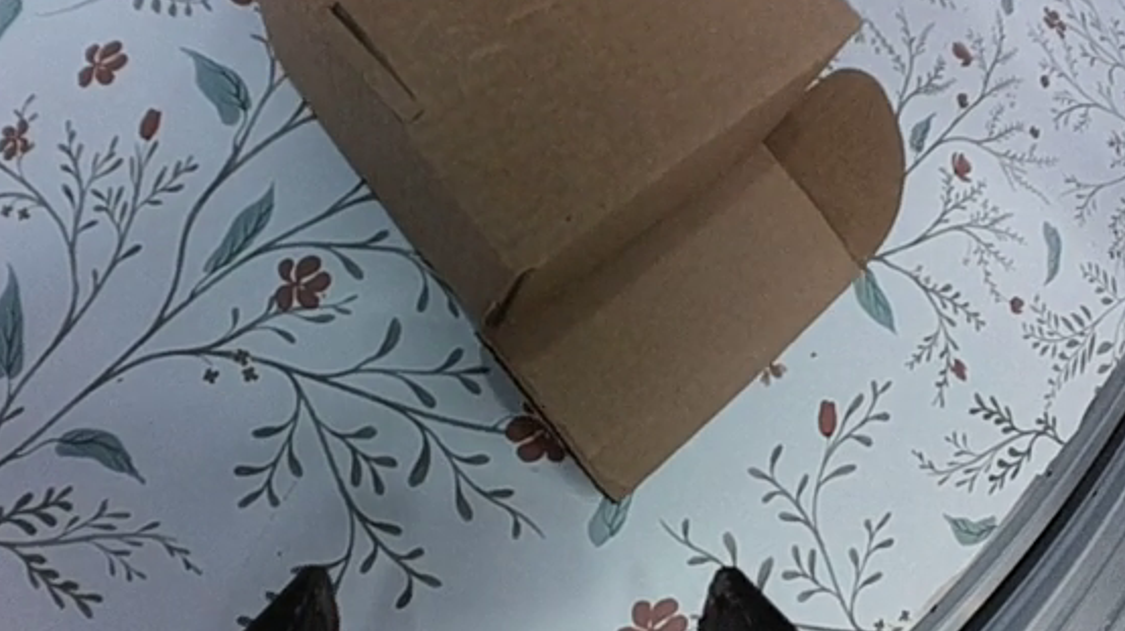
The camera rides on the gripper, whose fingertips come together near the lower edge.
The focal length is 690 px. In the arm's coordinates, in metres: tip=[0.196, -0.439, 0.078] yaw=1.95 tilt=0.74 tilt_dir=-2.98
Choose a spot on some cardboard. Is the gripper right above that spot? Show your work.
Cardboard: at (577, 108)
Where the gripper would land: (464, 542)
Offset right in the image: about 0.012 m
Offset up in the image: about 0.086 m
Image right, in the arm's axes = (cos(yaw), sin(yaw)) = (cos(1.95), sin(1.95)) = (-0.370, 0.929)
Image up, in the arm's axes = (-sin(yaw), cos(yaw)) = (-0.929, -0.370)
Move = offset right * image right + offset up * image up = 0.012 * (-0.370, 0.929) + 0.086 * (-0.929, -0.370) = (-0.084, -0.021) m
Target = tip + move = (0.196, -0.439) + (-0.084, -0.021) = (0.112, -0.460) m
Length of the move = sqrt((-0.084)^2 + (-0.021)^2) = 0.087 m
Lined up (within 0.02 m)? 0.087 >= 0.02, so no
